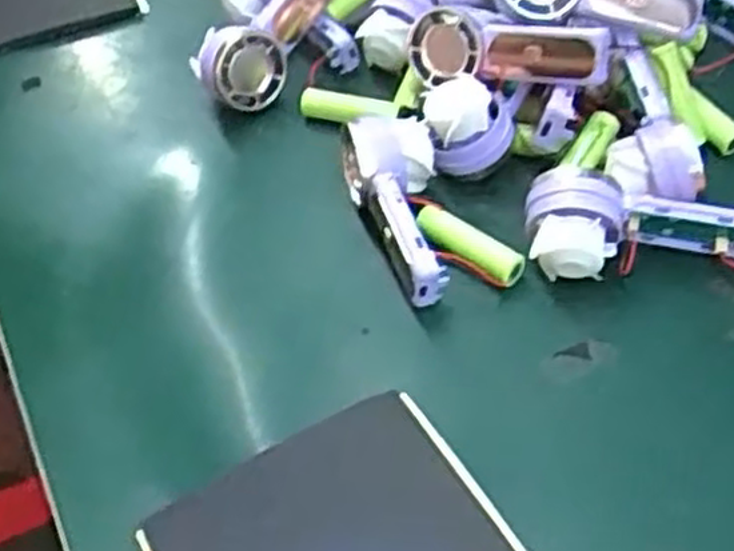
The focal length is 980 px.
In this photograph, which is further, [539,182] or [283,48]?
[283,48]

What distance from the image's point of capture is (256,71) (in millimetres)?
509

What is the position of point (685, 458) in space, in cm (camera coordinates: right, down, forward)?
(11.4, 6.6, 35.0)

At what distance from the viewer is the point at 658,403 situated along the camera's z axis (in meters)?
0.363

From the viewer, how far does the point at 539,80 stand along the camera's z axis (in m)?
0.441

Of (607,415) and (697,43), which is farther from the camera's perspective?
(697,43)

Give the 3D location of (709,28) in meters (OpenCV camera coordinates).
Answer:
(0.174, -0.126, 0.492)

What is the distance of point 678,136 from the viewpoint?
0.407 metres

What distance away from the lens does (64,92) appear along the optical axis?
54.3cm

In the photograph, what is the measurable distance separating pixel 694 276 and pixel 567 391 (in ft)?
0.254

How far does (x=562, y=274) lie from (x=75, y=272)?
211mm

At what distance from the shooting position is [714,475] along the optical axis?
343 mm

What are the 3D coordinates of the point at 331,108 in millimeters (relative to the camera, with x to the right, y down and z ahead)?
(-18, -83, 487)

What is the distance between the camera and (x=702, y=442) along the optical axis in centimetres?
35.2

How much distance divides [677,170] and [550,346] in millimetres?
93

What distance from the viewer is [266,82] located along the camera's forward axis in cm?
49.1

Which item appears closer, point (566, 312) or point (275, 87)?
point (566, 312)

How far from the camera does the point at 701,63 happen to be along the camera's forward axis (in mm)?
493

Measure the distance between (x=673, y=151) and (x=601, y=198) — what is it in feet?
0.143

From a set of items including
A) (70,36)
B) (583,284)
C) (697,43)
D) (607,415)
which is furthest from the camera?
(70,36)

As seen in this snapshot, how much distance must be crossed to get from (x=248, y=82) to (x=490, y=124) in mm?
138

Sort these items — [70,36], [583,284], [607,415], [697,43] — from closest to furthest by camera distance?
[607,415]
[583,284]
[697,43]
[70,36]

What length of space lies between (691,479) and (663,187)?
0.408ft
